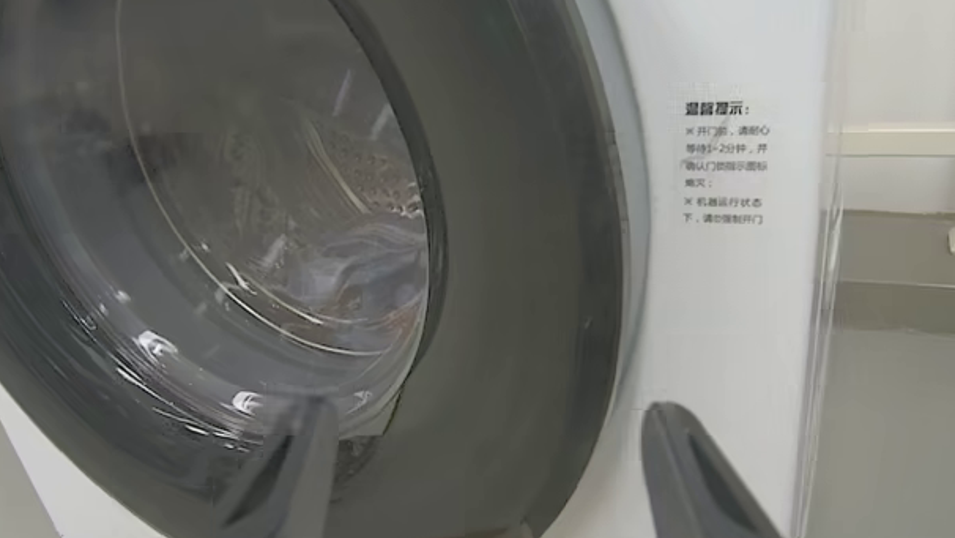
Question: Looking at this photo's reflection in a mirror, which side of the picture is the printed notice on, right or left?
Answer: Left.

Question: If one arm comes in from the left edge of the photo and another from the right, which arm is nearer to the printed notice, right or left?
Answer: Right.

